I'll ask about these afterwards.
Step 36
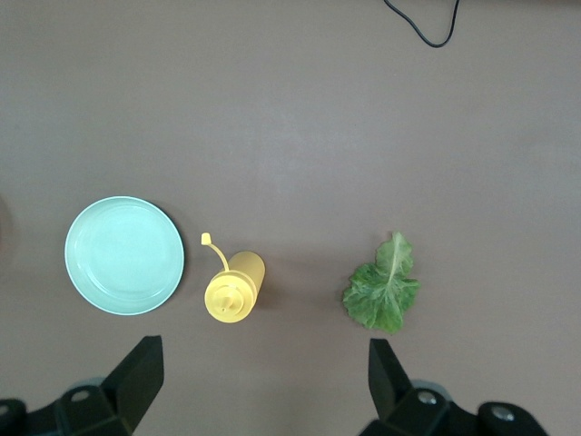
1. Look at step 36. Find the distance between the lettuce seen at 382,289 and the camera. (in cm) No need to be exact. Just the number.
58
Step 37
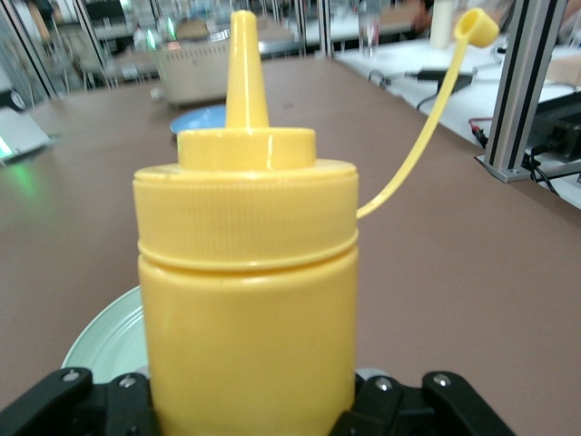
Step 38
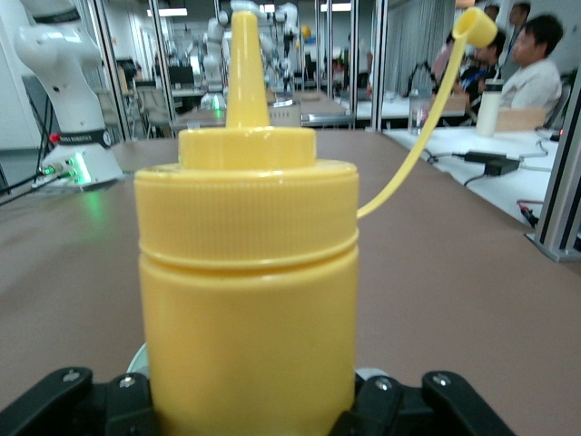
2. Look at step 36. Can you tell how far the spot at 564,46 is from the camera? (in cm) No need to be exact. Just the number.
56
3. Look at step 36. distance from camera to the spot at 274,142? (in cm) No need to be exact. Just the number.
58
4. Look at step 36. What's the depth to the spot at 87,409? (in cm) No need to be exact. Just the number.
10
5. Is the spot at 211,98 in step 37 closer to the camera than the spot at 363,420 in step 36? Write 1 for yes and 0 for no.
0
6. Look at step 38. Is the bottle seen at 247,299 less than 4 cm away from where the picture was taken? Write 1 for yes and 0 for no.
0
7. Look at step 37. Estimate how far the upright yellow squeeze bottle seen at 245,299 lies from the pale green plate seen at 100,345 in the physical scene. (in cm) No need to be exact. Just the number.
33
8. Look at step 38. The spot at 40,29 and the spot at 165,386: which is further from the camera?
spot at 40,29
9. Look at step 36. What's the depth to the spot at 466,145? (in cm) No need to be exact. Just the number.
57
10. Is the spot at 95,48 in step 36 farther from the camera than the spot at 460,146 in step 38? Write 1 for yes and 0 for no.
0
